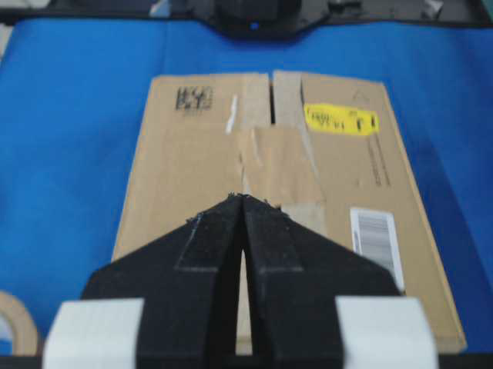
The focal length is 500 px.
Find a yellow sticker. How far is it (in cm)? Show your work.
Position in the image: (327, 118)
Endpoints: (305, 115), (378, 125)
Size in the image = sqrt((378 - 305)**2 + (125 - 115)**2) = 74 px
Real size ~ 6.2 cm
Distance from the camera = focal length * real size / size in the image = 500 * 6.2 / 74 = 41.9 cm
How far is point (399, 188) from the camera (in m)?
0.360
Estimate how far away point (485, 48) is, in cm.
68.4
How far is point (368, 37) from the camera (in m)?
0.694
